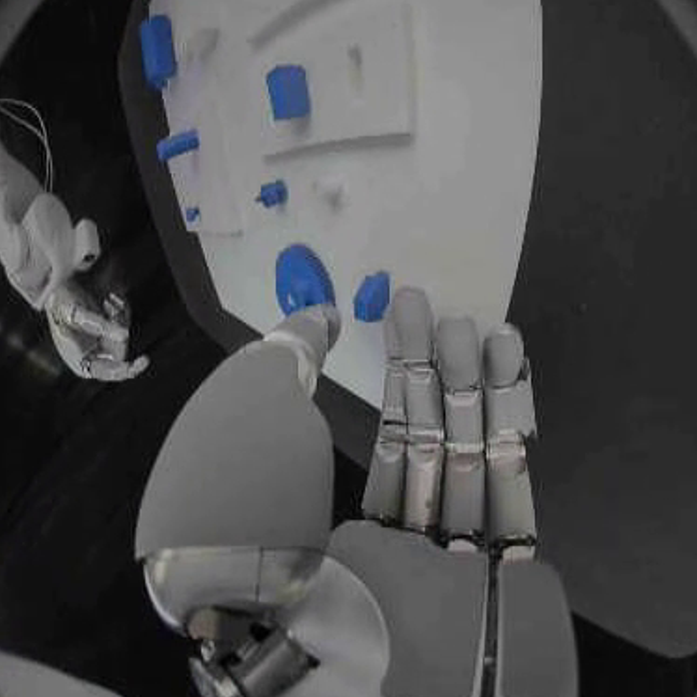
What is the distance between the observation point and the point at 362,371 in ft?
0.690

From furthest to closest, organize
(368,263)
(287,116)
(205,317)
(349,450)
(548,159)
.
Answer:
(205,317) → (349,450) → (368,263) → (287,116) → (548,159)

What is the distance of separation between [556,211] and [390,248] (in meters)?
0.084

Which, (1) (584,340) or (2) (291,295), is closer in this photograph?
(1) (584,340)

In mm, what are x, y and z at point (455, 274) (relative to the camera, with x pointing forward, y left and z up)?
(118, -52, 30)

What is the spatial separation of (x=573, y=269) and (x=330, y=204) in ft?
0.431

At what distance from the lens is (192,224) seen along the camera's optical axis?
0.932 ft

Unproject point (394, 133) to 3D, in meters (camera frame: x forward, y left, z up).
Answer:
(0.098, -0.019, 0.076)

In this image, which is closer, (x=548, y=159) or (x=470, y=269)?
(x=548, y=159)

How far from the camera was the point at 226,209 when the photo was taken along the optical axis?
0.216 metres

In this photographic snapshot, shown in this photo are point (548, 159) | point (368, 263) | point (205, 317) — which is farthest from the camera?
point (205, 317)

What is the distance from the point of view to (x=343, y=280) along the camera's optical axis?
0.567ft

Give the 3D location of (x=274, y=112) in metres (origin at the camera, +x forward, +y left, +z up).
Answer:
(0.109, 0.037, 0.097)

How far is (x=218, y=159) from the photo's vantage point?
0.190 metres

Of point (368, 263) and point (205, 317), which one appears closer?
point (368, 263)

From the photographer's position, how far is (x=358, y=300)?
137mm

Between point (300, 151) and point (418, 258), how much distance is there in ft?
0.299

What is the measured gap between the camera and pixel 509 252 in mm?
96

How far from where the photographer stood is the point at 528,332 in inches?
4.29

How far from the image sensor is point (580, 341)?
90 mm

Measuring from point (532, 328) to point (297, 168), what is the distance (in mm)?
157

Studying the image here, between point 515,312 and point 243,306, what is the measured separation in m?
0.308

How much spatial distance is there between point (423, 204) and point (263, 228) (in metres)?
0.147
